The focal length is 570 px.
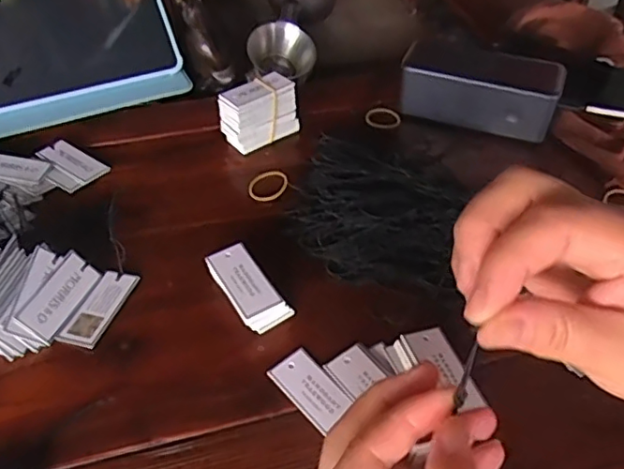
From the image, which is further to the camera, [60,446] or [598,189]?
[598,189]

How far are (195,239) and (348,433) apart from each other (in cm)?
22.8

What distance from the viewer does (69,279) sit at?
1.231 ft

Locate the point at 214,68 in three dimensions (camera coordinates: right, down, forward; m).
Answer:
(-0.100, -0.170, 0.589)

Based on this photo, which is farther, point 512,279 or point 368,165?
point 368,165

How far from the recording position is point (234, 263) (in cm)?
37.1

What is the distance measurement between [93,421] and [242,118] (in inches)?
10.00

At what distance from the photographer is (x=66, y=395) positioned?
0.33m

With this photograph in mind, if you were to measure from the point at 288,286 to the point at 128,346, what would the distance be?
107 mm

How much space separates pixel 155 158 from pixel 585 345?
386mm

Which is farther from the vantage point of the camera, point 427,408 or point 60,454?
point 60,454

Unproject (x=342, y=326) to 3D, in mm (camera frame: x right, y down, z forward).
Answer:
(19, 58, 359)

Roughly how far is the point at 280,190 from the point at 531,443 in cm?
24.7

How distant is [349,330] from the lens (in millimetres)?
357

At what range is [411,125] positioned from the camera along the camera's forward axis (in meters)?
0.53

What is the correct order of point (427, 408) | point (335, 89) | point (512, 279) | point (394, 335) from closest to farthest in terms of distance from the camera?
point (512, 279) < point (427, 408) < point (394, 335) < point (335, 89)

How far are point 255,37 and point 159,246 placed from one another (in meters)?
0.28

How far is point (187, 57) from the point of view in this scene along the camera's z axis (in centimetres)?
59.3

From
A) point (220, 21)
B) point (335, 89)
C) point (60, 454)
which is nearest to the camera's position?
point (60, 454)

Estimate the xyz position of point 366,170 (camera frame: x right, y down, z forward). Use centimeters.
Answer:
(4.0, -4.7, 42.3)

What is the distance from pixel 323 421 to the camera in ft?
1.03

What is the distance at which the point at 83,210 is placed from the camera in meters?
0.44

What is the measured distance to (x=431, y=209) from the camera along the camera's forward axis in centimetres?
40.1
